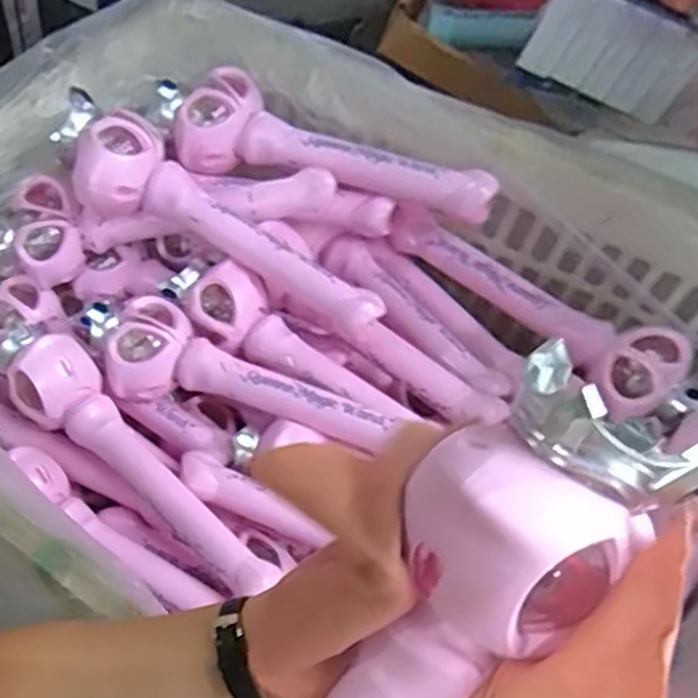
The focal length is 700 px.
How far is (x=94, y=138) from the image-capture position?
0.683m

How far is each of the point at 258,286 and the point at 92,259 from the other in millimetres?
192

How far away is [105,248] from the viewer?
758 mm

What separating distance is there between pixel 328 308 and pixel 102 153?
0.852 ft

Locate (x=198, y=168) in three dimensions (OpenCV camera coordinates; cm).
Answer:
(-17.1, -18.7, 79.8)

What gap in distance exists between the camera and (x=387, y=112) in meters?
0.843

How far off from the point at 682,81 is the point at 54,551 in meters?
0.725

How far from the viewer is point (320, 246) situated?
0.851 m

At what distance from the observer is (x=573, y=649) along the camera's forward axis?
0.243 metres

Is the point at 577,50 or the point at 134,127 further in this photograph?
the point at 577,50

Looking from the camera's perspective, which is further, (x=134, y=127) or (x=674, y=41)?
(x=674, y=41)

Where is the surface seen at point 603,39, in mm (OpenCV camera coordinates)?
(222, -276, 823)

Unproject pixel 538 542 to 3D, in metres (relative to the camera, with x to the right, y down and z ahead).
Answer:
(0.059, 0.065, 0.236)

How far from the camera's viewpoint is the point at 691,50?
799mm

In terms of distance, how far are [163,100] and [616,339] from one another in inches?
20.90

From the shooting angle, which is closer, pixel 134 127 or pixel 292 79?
pixel 134 127

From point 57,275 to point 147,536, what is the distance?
30.3 cm

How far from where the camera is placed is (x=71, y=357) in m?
0.627

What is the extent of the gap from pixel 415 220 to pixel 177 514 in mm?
446

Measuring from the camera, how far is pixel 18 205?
72.1 centimetres

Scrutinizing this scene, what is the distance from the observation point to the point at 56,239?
0.743 metres
